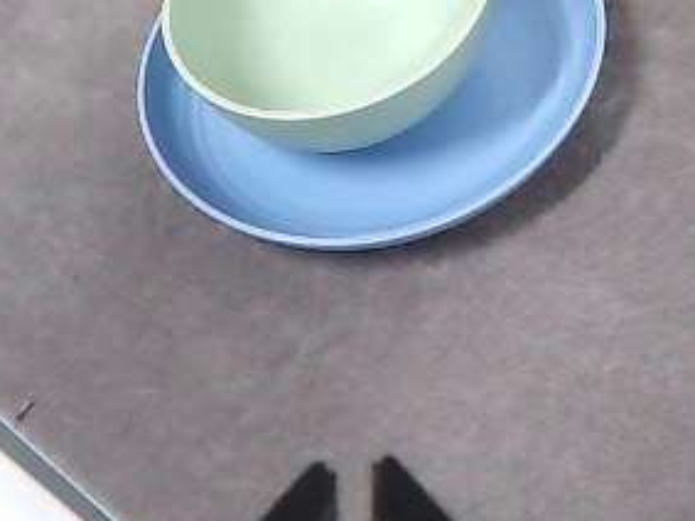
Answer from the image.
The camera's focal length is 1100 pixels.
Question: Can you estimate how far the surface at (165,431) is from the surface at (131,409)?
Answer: 18 mm.

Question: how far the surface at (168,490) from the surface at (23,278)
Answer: 121 mm.

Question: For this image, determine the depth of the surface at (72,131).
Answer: 506 mm.

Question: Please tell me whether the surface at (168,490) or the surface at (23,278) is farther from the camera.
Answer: The surface at (23,278).

